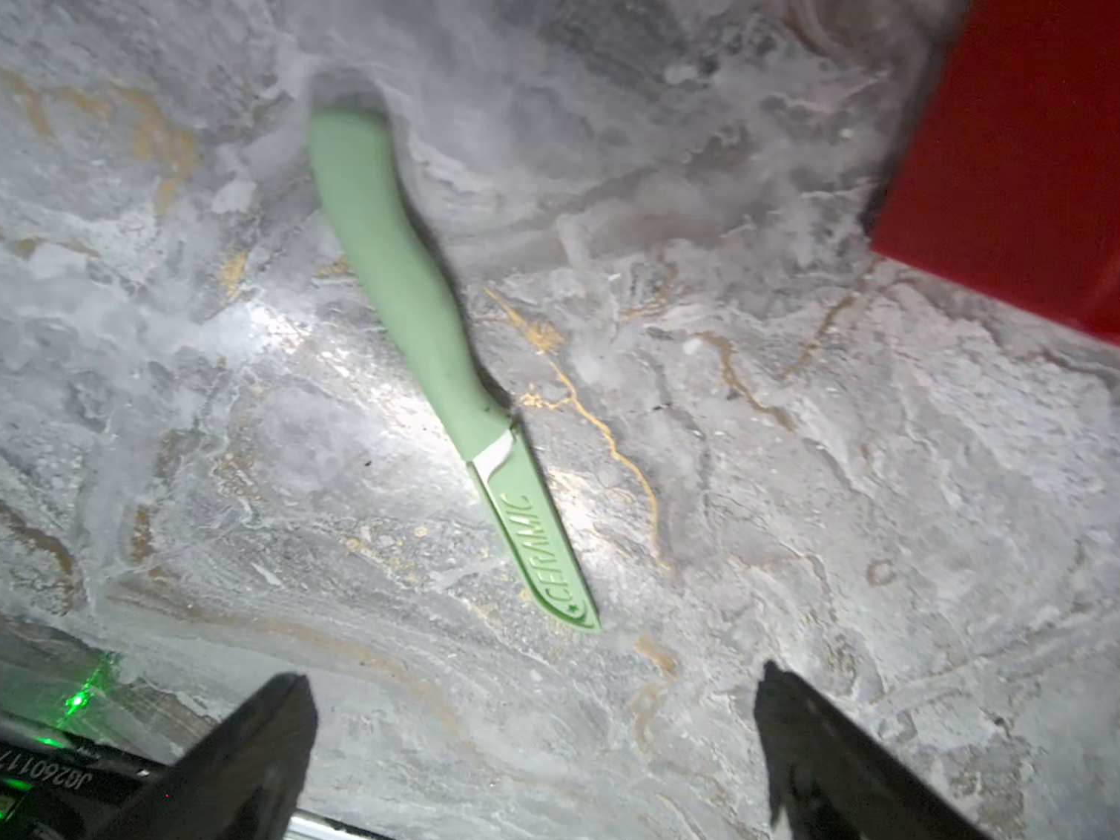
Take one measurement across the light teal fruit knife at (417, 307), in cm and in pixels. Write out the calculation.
Real size: about 15.5 cm
Opposite edges: (330, 107), (552, 615)
Size in pixels = sqrt((552 - 330)^2 + (615 - 107)^2) = 554 px
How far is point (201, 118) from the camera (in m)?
0.11
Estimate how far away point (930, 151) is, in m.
0.11
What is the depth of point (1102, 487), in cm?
18.0
